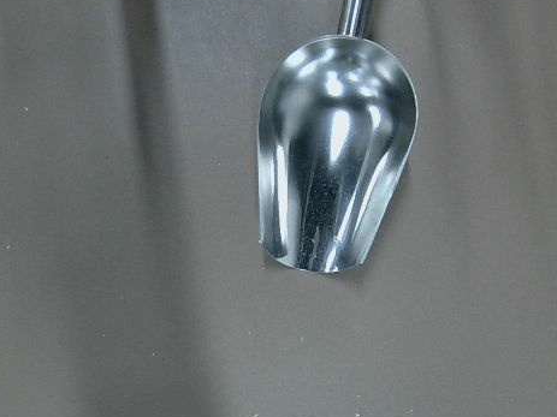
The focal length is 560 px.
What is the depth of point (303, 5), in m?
0.38
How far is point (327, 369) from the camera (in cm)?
37.1
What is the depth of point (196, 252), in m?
0.37
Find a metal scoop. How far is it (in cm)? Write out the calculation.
Pixel: (337, 119)
Edges: (332, 271), (342, 13)
Size in pixels = √((342 - 332)² + (271 - 13)²) = 258 px
Real size ≈ 16.1 cm
Depth = focal length · real size / size in pixels = 560 · 16.1 / 258 = 34.9 cm
